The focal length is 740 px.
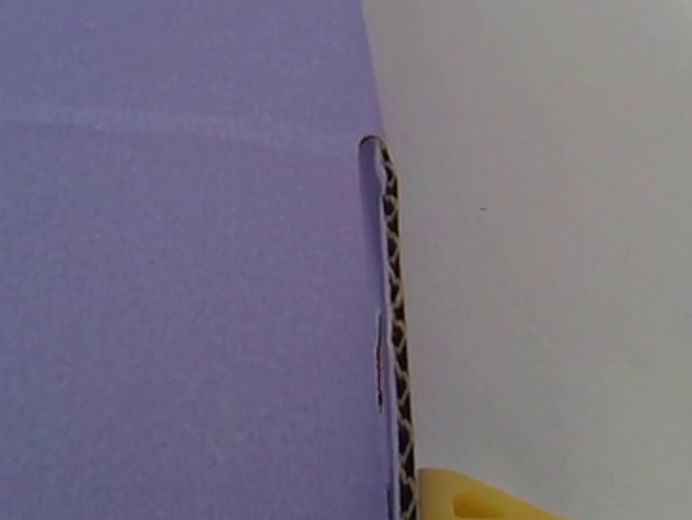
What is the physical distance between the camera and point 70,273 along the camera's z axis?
6.6 cm

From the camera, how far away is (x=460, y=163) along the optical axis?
219mm

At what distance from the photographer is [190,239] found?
0.226ft

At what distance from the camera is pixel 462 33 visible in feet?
0.747

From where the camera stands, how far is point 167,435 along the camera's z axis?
62 millimetres

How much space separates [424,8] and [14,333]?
0.197 meters

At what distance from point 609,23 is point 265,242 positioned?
7.44 inches

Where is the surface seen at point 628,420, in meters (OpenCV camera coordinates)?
(0.077, 0.044, 0.197)

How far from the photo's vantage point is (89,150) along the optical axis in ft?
0.231

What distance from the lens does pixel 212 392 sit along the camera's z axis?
6.4cm

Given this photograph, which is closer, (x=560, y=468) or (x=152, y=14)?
(x=152, y=14)

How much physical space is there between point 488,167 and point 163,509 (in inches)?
6.86

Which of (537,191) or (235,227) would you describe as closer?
(235,227)

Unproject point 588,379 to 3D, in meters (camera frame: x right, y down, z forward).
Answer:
(0.067, 0.033, 0.201)

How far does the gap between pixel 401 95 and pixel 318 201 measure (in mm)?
161

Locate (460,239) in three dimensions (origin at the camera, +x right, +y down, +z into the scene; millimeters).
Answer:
(34, -6, 214)

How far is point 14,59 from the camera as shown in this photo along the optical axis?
0.238 feet

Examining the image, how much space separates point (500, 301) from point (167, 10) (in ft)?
0.492

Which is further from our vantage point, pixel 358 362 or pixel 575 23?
pixel 575 23

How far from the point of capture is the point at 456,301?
8.30 inches
